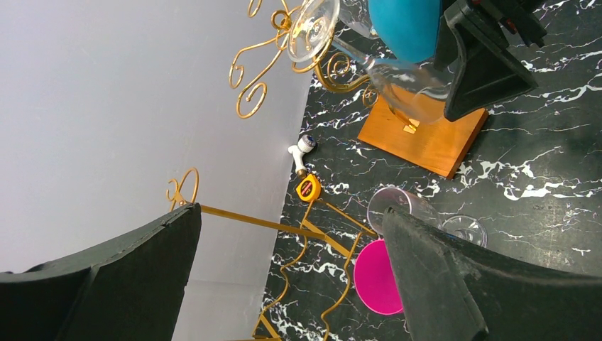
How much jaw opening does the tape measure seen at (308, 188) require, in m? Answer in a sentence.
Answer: The tape measure seen at (308, 188) measures 0.059 m across.
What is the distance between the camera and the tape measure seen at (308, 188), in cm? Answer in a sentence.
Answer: From the lens, the tape measure seen at (308, 188) is about 71.5 cm away.
